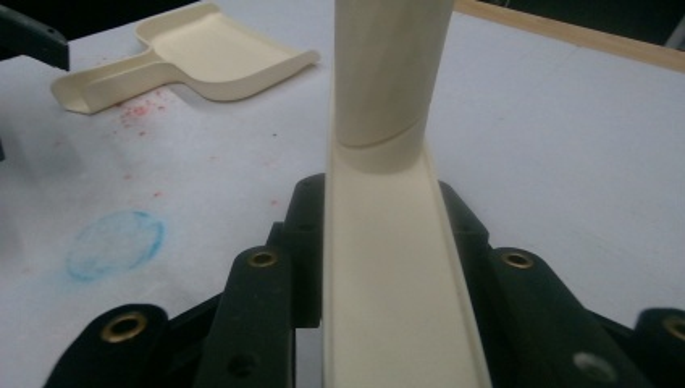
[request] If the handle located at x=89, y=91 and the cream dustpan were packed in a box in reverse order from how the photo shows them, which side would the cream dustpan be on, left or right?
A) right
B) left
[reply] B) left
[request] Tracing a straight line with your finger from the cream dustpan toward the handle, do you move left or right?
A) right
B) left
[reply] B) left
